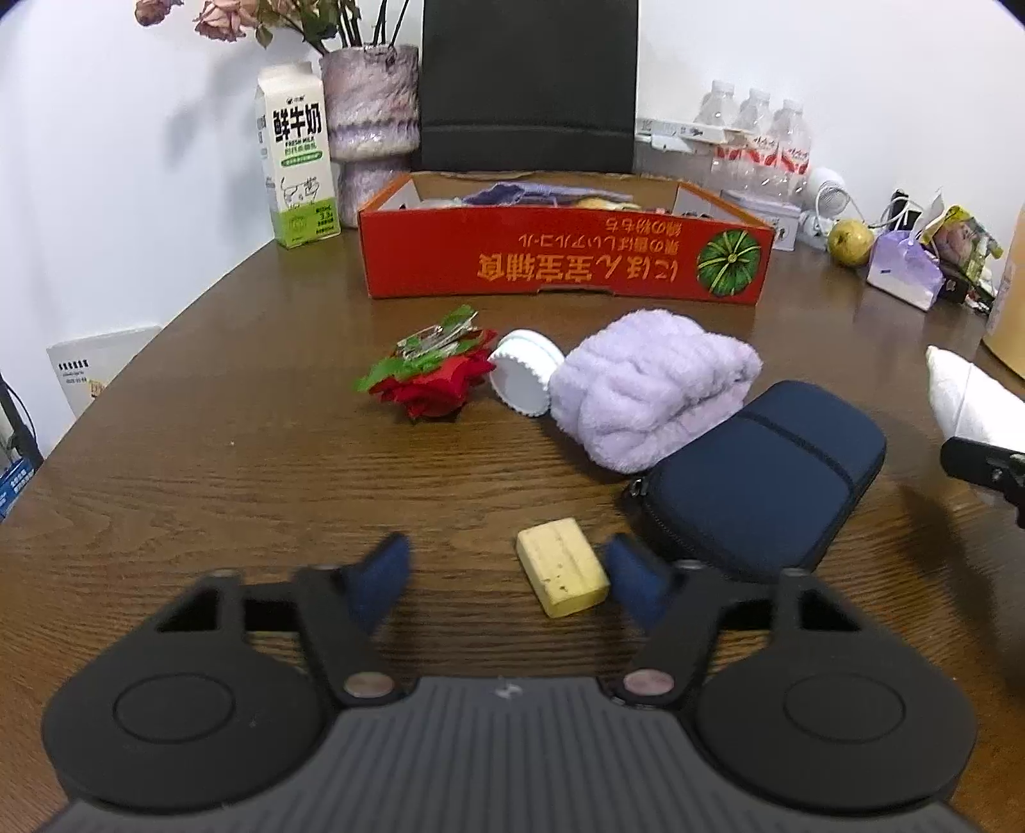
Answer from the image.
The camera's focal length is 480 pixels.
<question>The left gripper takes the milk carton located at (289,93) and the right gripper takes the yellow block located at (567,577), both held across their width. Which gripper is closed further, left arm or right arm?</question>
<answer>right arm</answer>
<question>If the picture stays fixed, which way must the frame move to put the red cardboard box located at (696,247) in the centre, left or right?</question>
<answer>right</answer>
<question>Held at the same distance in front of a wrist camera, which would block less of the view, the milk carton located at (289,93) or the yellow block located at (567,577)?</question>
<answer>the yellow block</answer>
